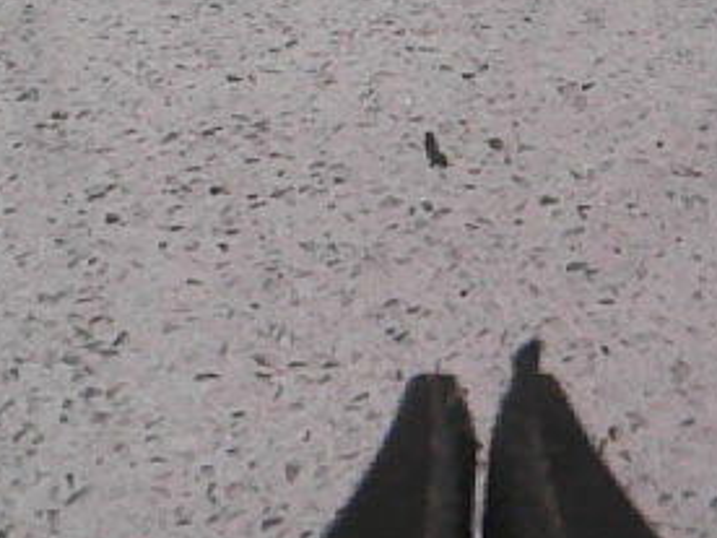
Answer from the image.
The distance from the camera to the surface at (201, 479) is 172 millimeters.
The distance from the camera to the surface at (263, 352) is 188 millimeters.
The distance from the camera to the surface at (92, 482) is 173 millimeters.
